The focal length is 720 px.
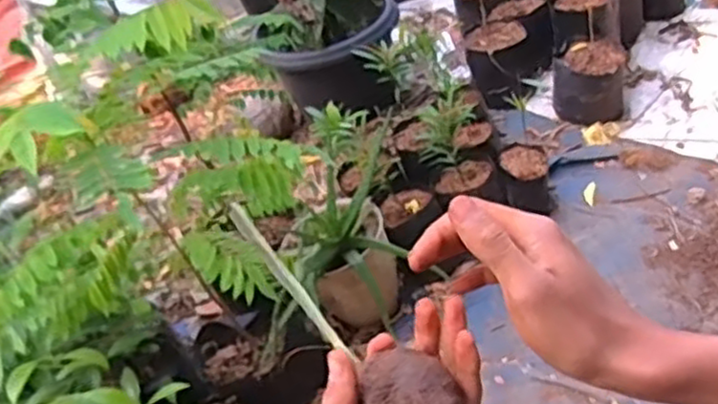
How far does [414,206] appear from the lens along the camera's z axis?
1.307m

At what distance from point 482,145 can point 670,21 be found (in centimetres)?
84.1

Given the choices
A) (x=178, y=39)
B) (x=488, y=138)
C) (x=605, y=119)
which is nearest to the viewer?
(x=178, y=39)

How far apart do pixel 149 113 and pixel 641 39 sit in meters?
1.231

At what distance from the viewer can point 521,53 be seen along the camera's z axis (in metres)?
1.657

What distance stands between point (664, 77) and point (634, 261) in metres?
0.626

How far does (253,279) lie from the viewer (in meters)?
0.927

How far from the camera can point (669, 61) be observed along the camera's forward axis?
166.7 cm

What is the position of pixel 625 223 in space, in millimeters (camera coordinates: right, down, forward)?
(508, 40, 1309)

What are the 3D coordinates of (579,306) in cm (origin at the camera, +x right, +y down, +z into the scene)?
(10.9, 5.2, 34.4)

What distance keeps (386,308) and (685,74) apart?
97.4cm

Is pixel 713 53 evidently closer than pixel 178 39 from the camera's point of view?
No

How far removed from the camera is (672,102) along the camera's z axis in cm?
155.5

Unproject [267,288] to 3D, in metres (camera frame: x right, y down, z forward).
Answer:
(-0.104, 0.105, 0.928)

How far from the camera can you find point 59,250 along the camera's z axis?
92.8 centimetres

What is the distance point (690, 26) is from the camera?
1.748m

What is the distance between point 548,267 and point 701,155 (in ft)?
3.995

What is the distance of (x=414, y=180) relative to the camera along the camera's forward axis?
1437 mm

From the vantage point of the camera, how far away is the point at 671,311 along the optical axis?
111.3cm

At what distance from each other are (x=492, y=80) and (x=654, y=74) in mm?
419

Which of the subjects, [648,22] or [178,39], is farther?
[648,22]

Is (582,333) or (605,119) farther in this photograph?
(605,119)

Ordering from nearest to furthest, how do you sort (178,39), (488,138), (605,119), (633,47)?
(178,39), (488,138), (605,119), (633,47)
